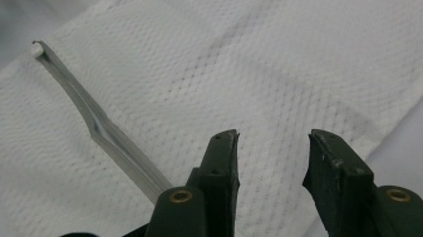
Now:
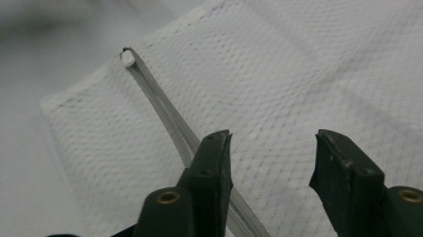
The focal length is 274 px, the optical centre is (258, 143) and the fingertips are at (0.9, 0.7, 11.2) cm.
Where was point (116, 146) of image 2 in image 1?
[29, 128]
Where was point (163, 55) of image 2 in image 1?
[73, 44]
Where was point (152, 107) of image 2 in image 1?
[63, 90]
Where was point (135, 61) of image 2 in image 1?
[44, 51]
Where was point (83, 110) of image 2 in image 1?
out of view
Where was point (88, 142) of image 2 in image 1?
[1, 128]
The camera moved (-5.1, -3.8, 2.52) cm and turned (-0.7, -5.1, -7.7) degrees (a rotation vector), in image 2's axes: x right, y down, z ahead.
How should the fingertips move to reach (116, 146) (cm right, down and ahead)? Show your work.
In image 1: (29, 128)
Lens distortion: small
With the camera's turn undone = (29, 128) rotated by (0.7, 5.1, 7.7) degrees = (71, 99)
Parallax in y = 99 - 146 = -47 px
Pixels from centre = 99 - 143 = -44 px
Depth = (focal length * move down - pixels from centre * move ahead) / parallax = (274 * (-3.8) - (-44) * 2.52) / (-47) = (-1041.2 - (-110.88)) / (-47) = -930.32 / (-47) = 19.8 cm
Right of the camera = (x - centre x) * depth / focal length = (116 - 258) * 19.8 / 274 = -10.3 cm
Down from the camera = (y - centre y) * depth / focal length = (146 - 143) * 19.8 / 274 = 0.2 cm
Offset = (right, down, depth) - fingertips = (-10.3, 0.2, 19.8) - (0.9, 0.7, 11.2) = (-11.2, -0.5, 8.6) cm
Between the fingers? no
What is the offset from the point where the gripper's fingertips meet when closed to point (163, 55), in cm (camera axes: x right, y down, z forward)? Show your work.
In image 1: (73, 44)
Lens distortion: small
With the camera's turn undone = (73, 44) rotated by (0.7, 5.1, 7.7) degrees = (120, 24)
Parallax in x = 120 - 163 = -43 px
Pixels from centre = 120 - 258 = -138 px
Depth = (focal length * move right - pixels from centre * move ahead) / parallax = (274 * (-5.1) - (-138) * 2.52) / (-43) = (-1397.4 - (-347.76)) / (-43) = -1049.64 / (-43) = 24.4 cm
Right of the camera = (x - centre x) * depth / focal length = (163 - 258) * 24.4 / 274 = -8.5 cm
Down from the camera = (y - centre y) * depth / focal length = (55 - 143) * 24.4 / 274 = -7.8 cm
Offset = (right, down, depth) - fingertips = (-8.5, -7.8, 24.4) - (0.9, 0.7, 11.2) = (-9.4, -8.5, 13.2) cm
Between the fingers? no
